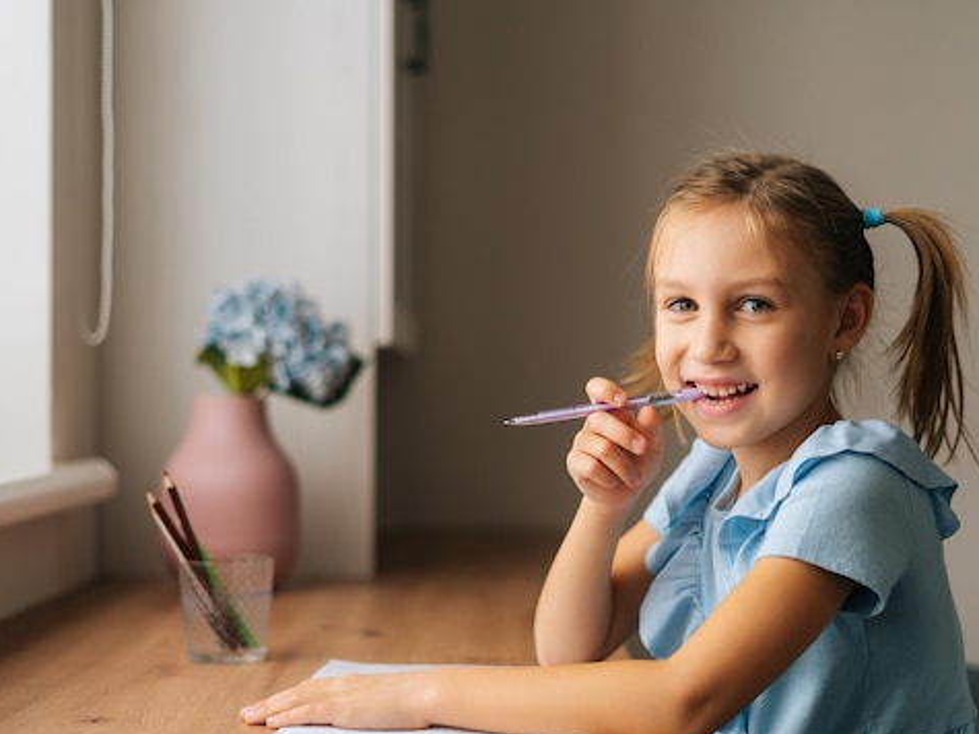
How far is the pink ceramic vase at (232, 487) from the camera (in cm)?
175.4
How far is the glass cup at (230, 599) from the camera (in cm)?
133.2
